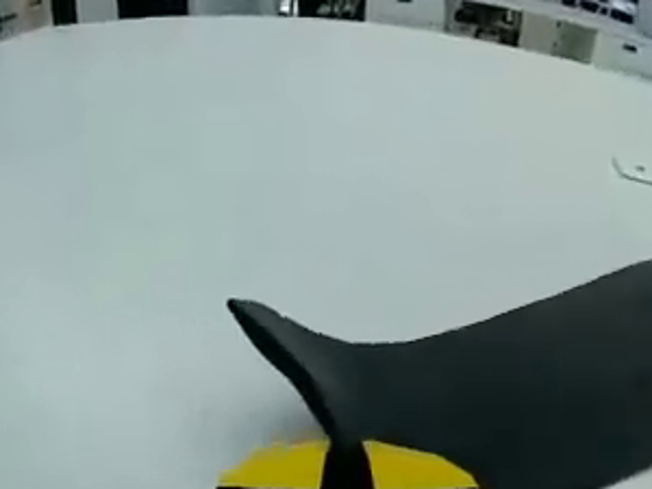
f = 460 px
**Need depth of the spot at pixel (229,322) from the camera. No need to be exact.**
26 cm

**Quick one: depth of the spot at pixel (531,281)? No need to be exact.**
29 cm

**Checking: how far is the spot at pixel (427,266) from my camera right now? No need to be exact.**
30 cm

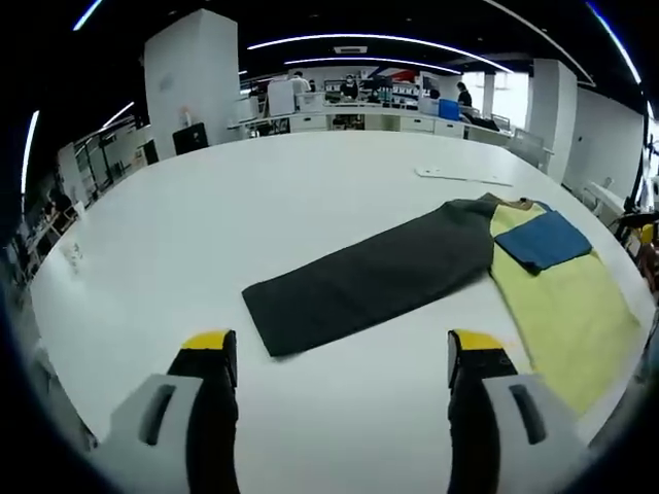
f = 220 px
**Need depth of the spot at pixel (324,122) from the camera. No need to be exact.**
206 cm

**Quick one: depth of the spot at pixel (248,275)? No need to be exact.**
25 cm

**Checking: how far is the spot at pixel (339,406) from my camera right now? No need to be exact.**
13 cm

